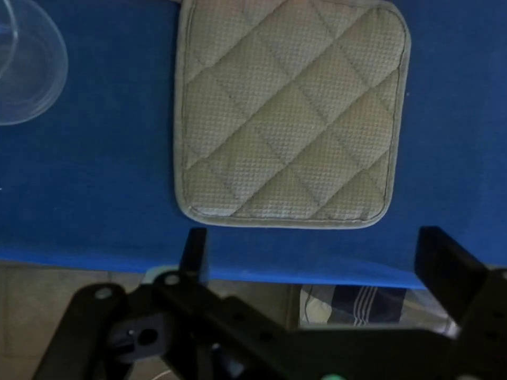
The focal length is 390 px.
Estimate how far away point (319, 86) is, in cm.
34.1
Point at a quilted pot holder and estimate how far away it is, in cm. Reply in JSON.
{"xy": [291, 113], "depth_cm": 33.8}
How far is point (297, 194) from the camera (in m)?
0.35
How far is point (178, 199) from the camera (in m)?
0.33
